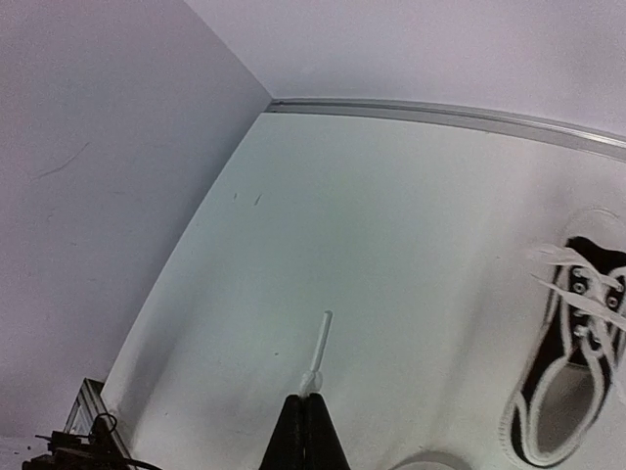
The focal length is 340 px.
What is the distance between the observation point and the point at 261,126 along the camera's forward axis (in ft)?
2.181

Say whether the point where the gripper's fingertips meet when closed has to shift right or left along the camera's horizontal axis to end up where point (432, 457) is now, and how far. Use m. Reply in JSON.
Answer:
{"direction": "right", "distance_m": 0.118}

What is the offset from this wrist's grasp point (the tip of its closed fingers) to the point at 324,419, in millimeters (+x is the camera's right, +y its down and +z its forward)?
(2, -4, -17)

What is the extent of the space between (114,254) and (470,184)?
604mm

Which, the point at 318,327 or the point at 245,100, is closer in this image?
the point at 318,327

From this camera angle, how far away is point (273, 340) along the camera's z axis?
41.4cm

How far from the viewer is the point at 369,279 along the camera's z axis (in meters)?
0.384

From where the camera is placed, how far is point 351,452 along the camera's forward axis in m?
0.298

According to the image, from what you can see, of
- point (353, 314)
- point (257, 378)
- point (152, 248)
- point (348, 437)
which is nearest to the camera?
point (348, 437)

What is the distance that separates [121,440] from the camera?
478 millimetres

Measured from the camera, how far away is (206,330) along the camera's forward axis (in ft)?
1.587

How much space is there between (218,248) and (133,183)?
0.212 meters

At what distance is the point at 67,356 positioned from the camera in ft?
1.754

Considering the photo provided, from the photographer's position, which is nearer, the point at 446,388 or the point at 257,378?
the point at 446,388

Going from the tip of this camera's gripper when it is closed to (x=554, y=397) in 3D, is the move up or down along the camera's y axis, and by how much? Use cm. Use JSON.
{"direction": "down", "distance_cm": 6.3}

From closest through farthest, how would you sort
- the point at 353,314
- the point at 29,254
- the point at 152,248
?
the point at 353,314
the point at 29,254
the point at 152,248

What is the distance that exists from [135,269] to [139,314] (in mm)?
90

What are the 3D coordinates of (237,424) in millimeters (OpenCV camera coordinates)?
(-89, 242, 383)

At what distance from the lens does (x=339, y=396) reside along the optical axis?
0.336 m

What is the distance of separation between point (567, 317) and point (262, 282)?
37.5 cm

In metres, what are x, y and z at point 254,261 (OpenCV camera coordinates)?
(-0.076, 0.038, 0.494)

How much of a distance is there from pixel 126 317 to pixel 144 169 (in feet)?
0.991

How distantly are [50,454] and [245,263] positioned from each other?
468mm

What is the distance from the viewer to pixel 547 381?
18.0 centimetres

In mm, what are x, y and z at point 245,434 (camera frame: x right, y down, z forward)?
(-76, 249, 369)

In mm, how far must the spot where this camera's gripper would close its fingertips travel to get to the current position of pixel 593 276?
233

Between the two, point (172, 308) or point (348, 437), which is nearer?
point (348, 437)
